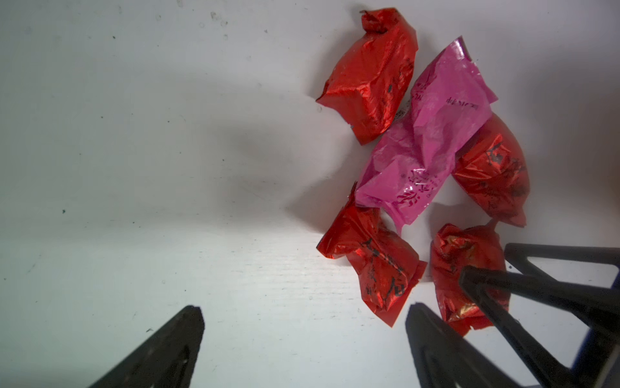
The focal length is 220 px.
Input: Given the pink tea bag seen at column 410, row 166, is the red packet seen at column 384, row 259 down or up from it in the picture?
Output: down
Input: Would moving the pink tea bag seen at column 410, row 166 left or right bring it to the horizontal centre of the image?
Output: left
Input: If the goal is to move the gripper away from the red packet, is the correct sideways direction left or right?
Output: left
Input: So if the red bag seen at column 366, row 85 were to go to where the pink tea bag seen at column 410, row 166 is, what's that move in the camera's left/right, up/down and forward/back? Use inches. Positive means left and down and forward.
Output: [-1.1, 1.9, 0.0]
